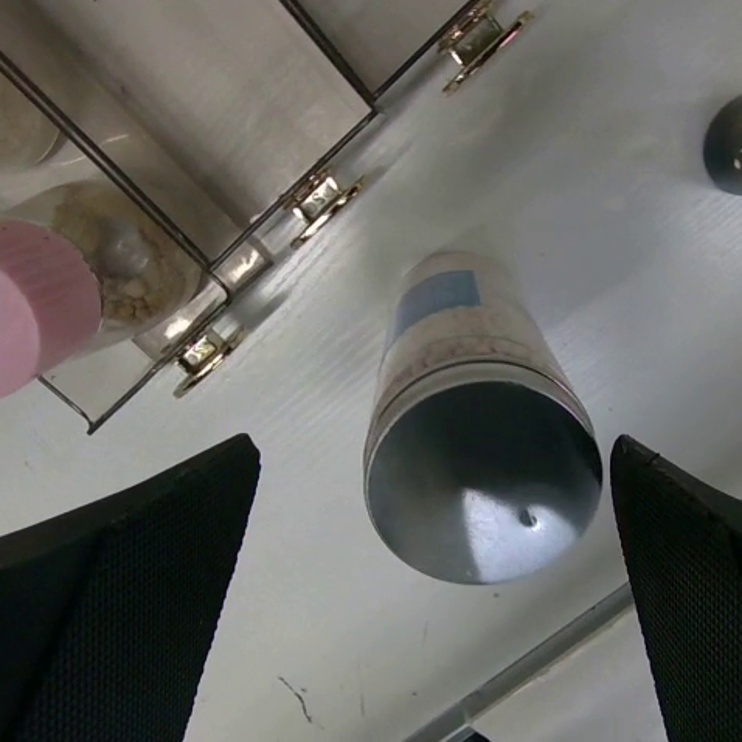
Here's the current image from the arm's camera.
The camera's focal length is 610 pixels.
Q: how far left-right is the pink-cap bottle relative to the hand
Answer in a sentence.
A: The lateral shift required before the jaws line up with the pink-cap bottle is 0.109 metres left.
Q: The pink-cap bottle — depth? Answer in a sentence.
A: The pink-cap bottle lies at roughly 0.163 metres from the camera.
